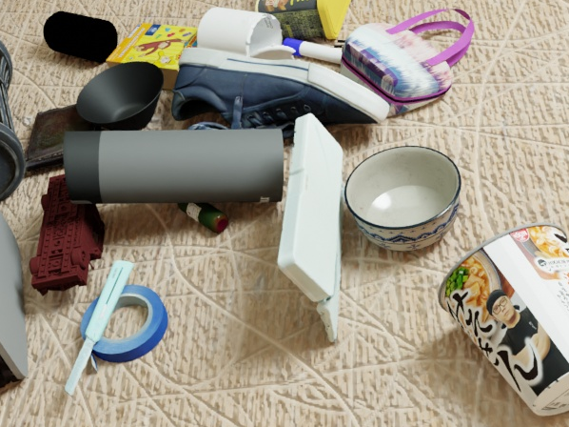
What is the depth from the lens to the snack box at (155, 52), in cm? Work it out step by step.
Edge pixels: (108, 56), (174, 85)
Physical size parallel to the image plane ≈ 10.2 cm
Size in the image = √((174 − 108)² + (85 − 56)²) = 72 px
Focal length ≈ 870 px
Distance from the camera = focal length × physical size / size in the image = 870 × 10.2 / 72 = 123.2 cm
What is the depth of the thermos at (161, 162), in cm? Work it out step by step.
Edge pixels: (63, 167), (284, 164)
Physical size parallel to the image plane ≈ 24.8 cm
Size in the image = √((284 − 63)² + (167 − 164)²) = 221 px
Distance from the camera = focal length × physical size / size in the image = 870 × 24.8 / 221 = 97.6 cm
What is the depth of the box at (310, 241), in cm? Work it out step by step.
Edge pixels: (310, 113), (334, 341)
Physical size parallel to the image plane ≈ 22.6 cm
Size in the image = √((334 − 310)² + (341 − 113)²) = 229 px
Distance from the camera = focal length × physical size / size in the image = 870 × 22.6 / 229 = 85.9 cm
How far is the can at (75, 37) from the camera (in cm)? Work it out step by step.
Edge pixels: (43, 27), (116, 45)
Physical size parallel to the image plane ≈ 11.5 cm
Size in the image = √((116 − 43)² + (45 − 27)²) = 75 px
Distance from the camera = focal length × physical size / size in the image = 870 × 11.5 / 75 = 133.4 cm
